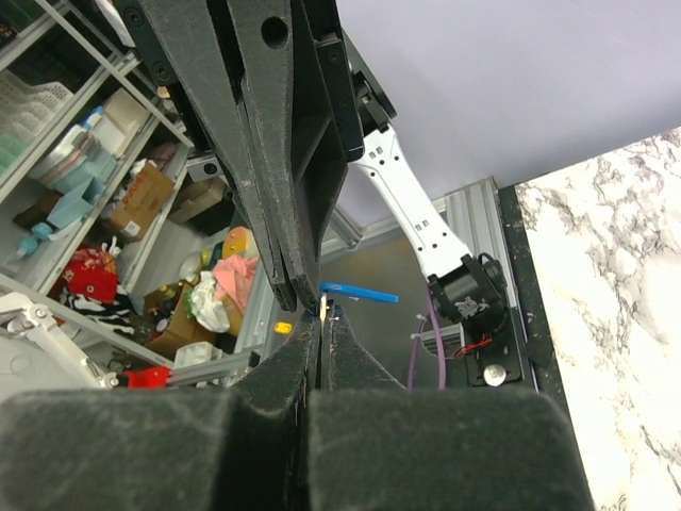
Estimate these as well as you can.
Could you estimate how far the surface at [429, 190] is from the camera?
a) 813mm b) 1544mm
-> a
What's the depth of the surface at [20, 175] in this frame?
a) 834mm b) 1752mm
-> b
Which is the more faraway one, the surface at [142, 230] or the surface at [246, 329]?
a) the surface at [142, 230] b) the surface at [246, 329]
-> a
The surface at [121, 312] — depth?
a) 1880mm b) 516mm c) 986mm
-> a
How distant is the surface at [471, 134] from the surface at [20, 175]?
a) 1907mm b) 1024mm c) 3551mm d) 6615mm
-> a
